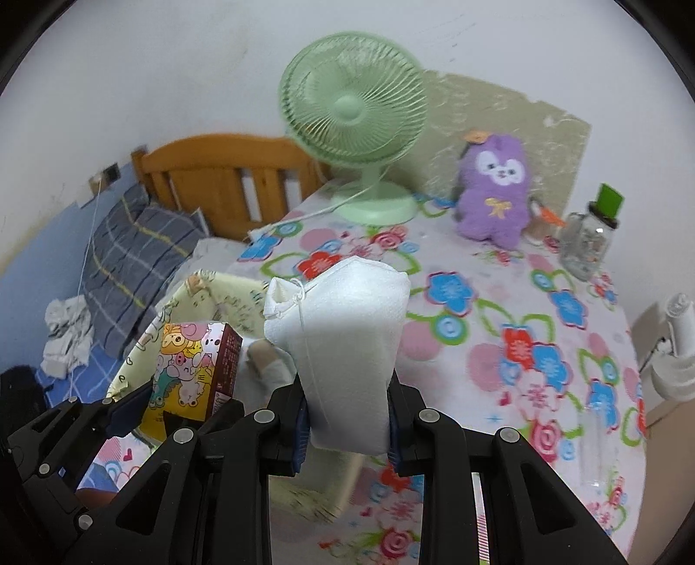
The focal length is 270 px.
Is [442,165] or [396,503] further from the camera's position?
[442,165]

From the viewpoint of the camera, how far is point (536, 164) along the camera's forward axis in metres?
0.399

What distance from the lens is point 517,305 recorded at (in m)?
0.335

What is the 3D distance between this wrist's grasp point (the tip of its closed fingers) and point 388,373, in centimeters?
4.2

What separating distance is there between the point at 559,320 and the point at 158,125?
132.2cm

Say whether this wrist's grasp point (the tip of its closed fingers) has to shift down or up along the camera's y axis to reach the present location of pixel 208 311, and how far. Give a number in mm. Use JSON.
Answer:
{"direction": "up", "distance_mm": 22}

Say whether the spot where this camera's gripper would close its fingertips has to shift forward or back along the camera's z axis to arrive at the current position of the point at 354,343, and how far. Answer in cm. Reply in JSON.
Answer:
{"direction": "back", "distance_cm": 3.8}

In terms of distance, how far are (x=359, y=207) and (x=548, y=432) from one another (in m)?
0.462

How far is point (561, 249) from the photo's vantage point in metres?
0.414

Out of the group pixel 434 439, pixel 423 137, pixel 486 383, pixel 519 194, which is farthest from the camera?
pixel 423 137

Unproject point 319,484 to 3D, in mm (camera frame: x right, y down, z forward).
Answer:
(-23, 163, 192)

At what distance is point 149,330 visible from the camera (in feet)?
0.625

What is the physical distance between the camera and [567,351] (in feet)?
0.901

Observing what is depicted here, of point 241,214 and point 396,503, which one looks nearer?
point 396,503

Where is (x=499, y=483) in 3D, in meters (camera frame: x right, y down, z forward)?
(0.043, 0.052, 0.052)

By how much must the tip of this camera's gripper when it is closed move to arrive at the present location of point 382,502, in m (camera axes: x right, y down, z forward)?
(0.032, 0.144, 0.054)

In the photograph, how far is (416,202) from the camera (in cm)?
51.4

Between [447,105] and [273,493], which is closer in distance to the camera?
[273,493]

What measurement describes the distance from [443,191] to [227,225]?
0.726 metres

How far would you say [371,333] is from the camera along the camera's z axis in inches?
3.59

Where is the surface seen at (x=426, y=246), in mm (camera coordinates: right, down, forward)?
(136, -86, 429)

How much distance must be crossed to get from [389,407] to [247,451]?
0.159ft

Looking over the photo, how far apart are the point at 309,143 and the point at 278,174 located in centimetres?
33.1

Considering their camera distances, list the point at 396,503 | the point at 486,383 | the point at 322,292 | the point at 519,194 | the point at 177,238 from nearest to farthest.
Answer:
the point at 322,292
the point at 396,503
the point at 486,383
the point at 519,194
the point at 177,238

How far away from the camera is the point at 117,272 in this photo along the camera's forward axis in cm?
67.2

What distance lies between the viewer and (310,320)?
99 millimetres

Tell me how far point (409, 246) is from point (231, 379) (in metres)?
0.359
